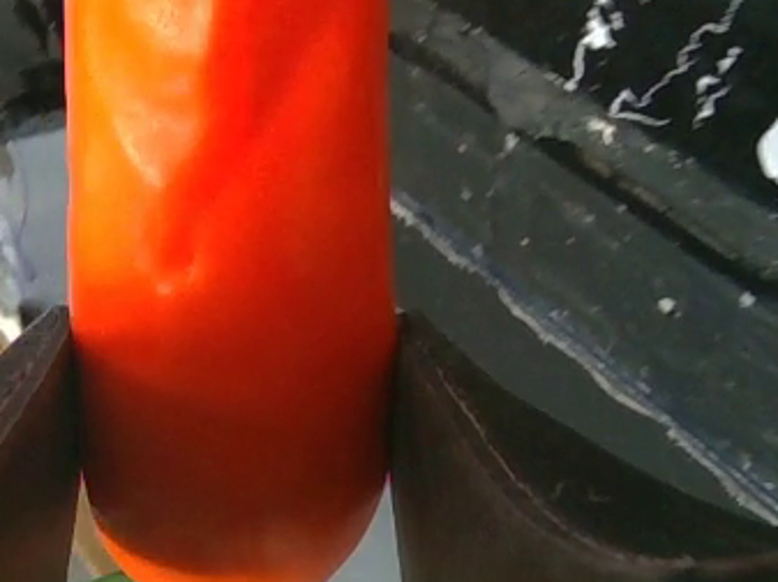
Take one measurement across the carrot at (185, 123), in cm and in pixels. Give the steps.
Actual span: about 3.7 cm
Opposite edges: (69, 125), (383, 120)
Span in pixels = sqrt((383 - 69)^2 + (125 - 120)^2) = 314 px
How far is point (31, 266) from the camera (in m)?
0.898
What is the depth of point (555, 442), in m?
0.093
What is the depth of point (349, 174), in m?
0.115
